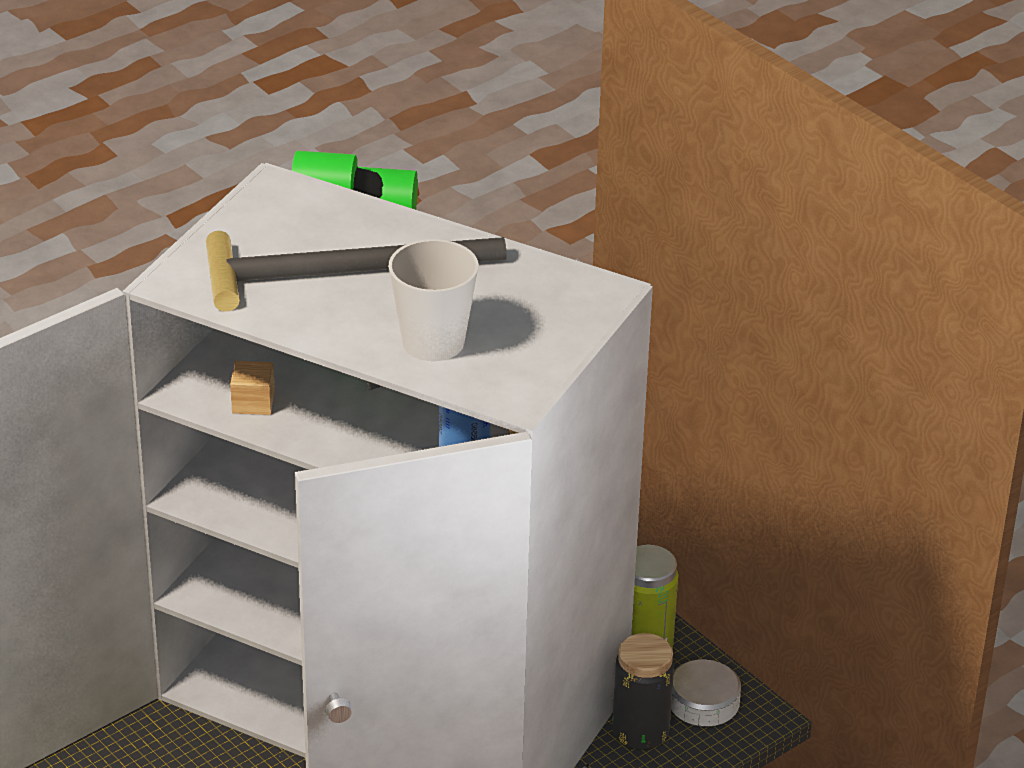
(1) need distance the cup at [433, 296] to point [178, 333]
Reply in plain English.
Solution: Best guess: 1.3 ft.
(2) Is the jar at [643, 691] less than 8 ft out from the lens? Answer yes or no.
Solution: no
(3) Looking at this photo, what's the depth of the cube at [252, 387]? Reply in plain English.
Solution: That's 9.9 ft.
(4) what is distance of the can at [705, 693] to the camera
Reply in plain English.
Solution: I'd estimate 10.8 ft.
